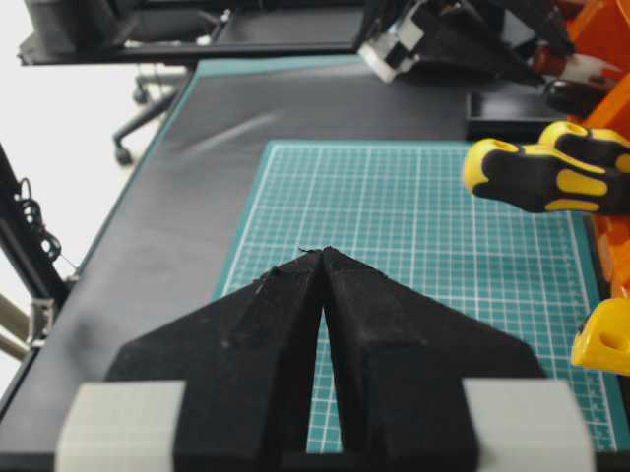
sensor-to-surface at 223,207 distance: 55cm.
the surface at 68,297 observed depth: 49cm.
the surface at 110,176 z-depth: 163cm.
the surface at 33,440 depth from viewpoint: 40cm.
